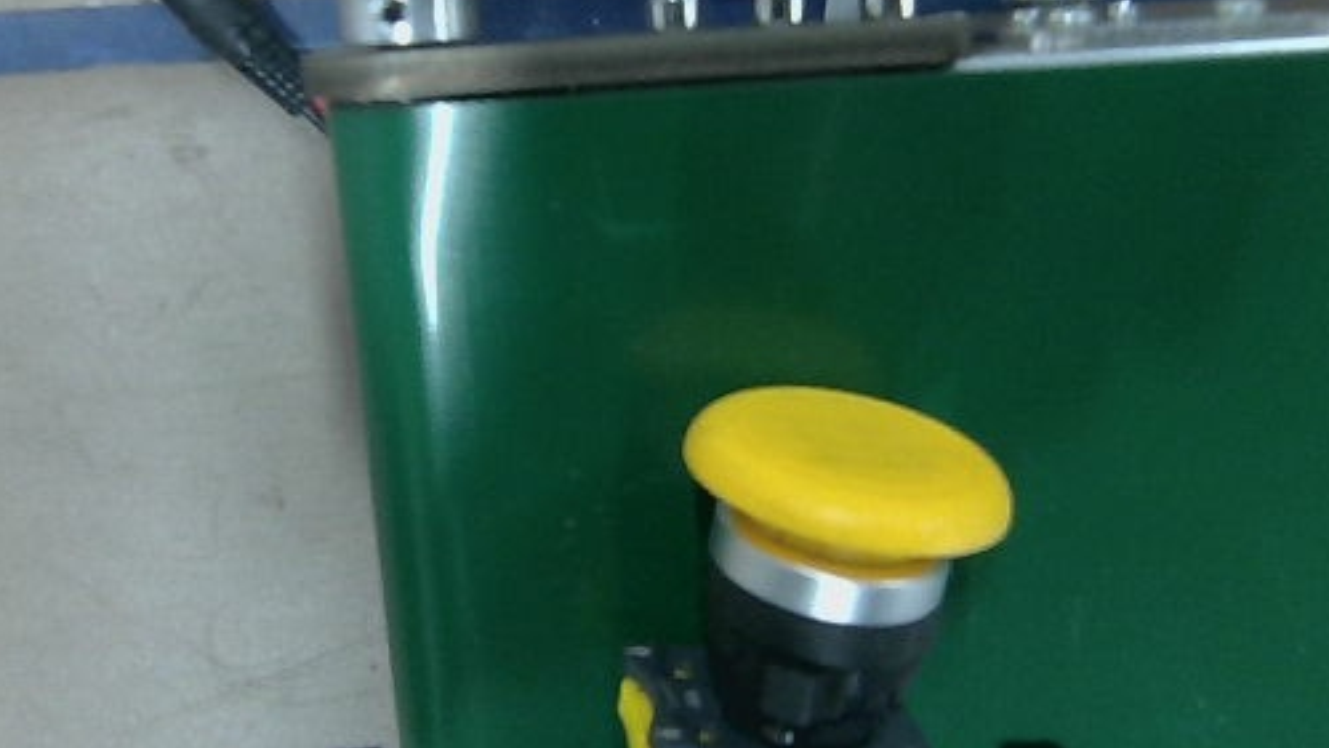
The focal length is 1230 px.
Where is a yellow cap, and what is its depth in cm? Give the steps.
Position in the image: (842, 480)
Opposite edges: (684, 445), (1011, 520)
Size in the image = sqrt((1011 - 684)**2 + (520 - 445)**2) = 335 px
True size ~ 4.1 cm
Depth = focal length * true size / size in the image = 1230 * 4.1 / 335 = 15.1 cm
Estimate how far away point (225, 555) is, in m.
0.23
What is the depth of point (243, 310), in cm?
22.2
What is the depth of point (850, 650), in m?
0.15
